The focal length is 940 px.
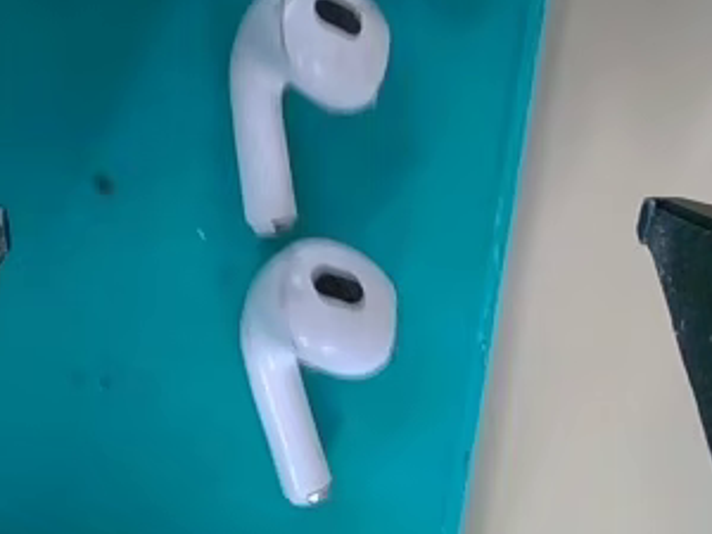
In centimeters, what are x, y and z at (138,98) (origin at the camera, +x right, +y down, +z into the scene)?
(-3.1, -2.4, 13.2)

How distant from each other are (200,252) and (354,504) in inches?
1.76

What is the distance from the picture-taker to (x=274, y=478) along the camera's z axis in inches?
5.62

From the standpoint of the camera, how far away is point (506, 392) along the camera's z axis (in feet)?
0.50

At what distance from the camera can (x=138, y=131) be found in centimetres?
13.3

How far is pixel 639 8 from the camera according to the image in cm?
14.8

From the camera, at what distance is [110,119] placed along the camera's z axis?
131 millimetres

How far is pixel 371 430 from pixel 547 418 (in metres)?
0.03

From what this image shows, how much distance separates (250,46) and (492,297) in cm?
5.3

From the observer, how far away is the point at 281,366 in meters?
0.14

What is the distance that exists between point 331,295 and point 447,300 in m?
0.02

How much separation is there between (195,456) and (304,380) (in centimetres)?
1.9

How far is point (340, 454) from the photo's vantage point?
0.14m

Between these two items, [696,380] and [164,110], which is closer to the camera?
[696,380]

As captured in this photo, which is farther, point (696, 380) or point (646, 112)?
point (646, 112)

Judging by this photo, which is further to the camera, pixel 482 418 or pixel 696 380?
pixel 482 418

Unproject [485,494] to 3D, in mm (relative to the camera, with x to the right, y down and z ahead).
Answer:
(20, 35, 153)

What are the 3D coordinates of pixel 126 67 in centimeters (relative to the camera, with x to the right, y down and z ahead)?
(-3.3, -2.9, 13.1)

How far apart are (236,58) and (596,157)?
60 millimetres

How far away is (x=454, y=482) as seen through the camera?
5.85 inches

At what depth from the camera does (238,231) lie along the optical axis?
13.8 cm
